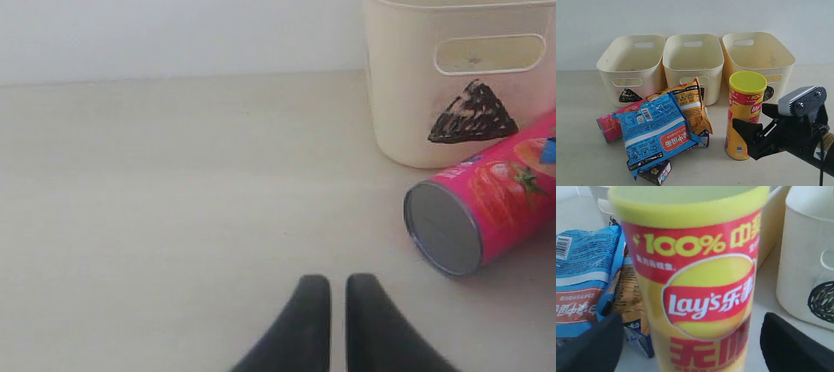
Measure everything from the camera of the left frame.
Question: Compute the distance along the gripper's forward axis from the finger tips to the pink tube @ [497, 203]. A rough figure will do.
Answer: 22cm

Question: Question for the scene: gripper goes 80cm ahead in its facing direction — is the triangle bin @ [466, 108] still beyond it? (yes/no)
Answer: no

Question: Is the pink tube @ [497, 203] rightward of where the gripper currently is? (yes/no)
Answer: yes

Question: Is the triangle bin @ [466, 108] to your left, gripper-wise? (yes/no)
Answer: no

